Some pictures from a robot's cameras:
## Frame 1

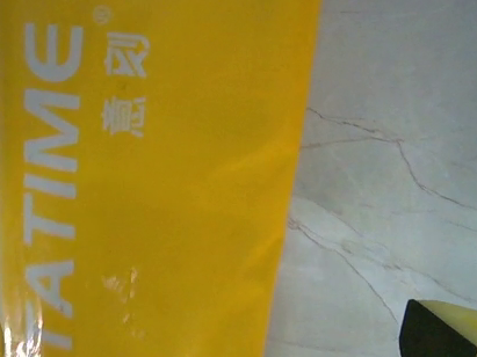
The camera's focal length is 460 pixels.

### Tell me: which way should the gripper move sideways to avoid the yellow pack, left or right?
Right.

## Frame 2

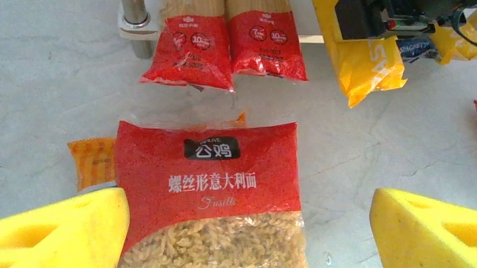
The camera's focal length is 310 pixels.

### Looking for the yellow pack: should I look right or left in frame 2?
Right.

